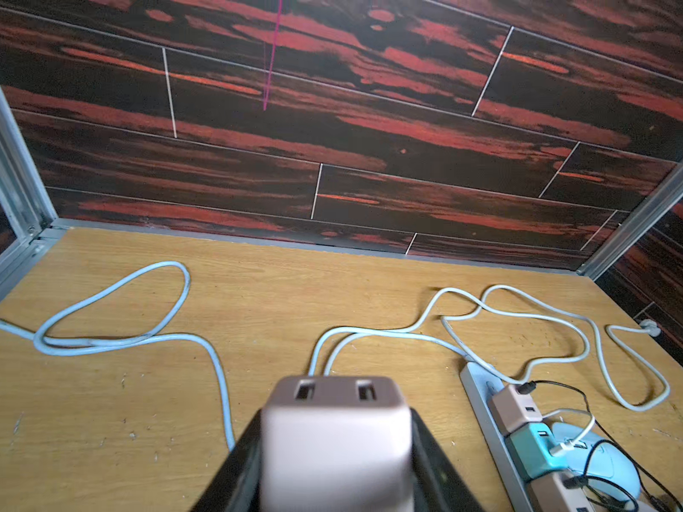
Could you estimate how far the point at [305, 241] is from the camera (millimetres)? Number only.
563
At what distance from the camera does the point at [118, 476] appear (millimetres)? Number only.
254
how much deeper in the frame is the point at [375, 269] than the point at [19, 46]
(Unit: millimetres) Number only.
235
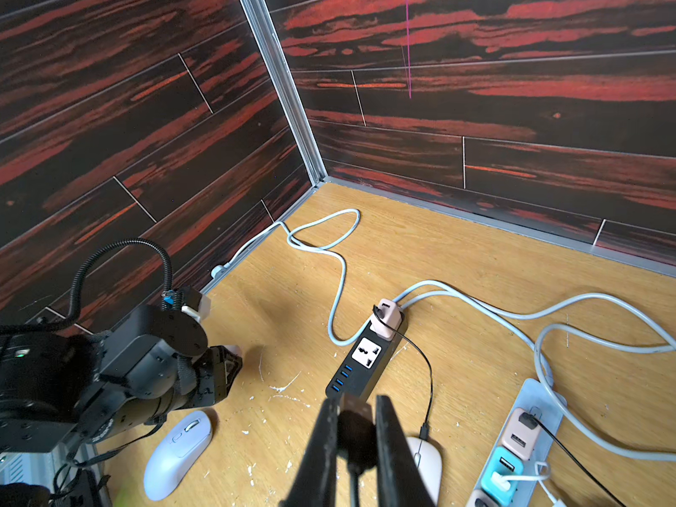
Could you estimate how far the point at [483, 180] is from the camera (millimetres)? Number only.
522
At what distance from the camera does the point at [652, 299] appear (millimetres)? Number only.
371
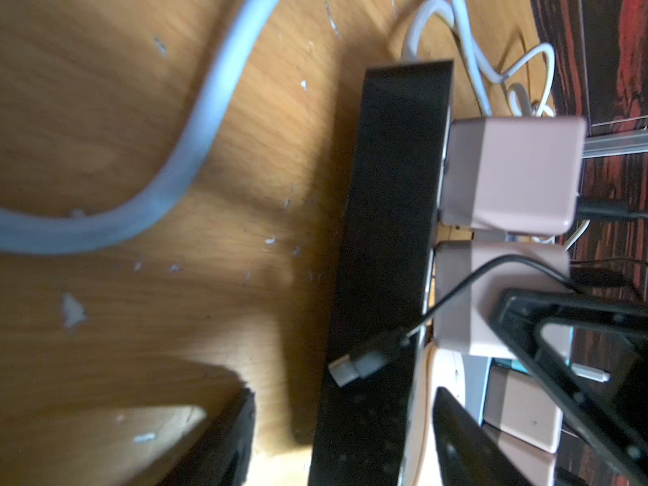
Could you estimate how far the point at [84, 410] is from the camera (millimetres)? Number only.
69
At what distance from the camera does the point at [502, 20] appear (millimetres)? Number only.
248
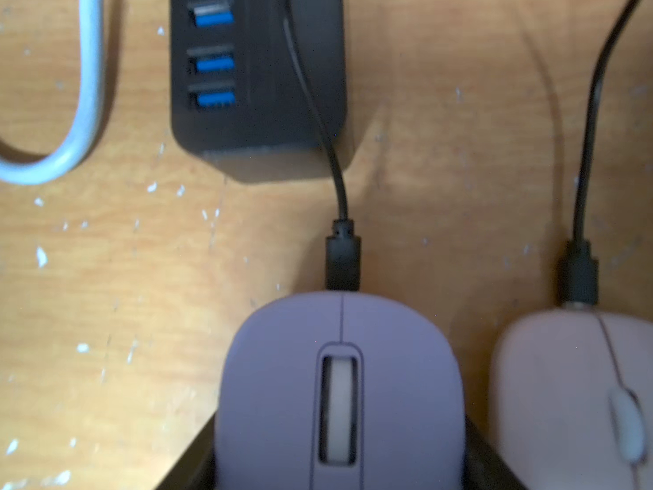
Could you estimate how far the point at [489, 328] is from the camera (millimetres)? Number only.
98
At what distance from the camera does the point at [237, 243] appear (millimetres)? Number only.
109
